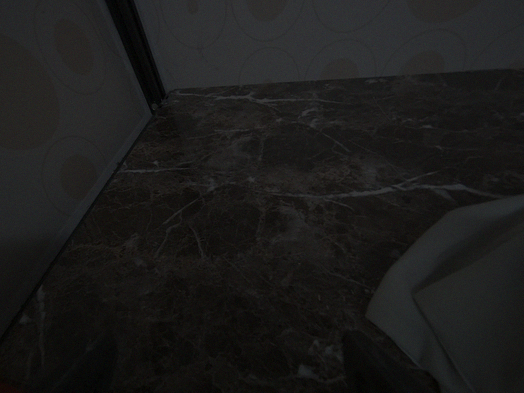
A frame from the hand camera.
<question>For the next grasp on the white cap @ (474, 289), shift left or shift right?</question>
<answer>right</answer>
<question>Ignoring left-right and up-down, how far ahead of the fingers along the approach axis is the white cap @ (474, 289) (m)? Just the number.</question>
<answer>0.030</answer>
